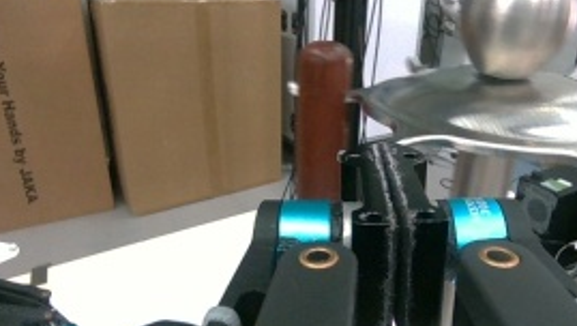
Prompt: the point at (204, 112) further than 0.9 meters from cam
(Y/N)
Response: Y

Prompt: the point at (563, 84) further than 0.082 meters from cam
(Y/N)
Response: Y

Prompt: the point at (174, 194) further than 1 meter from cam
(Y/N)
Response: Y

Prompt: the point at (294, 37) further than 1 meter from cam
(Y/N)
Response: Y

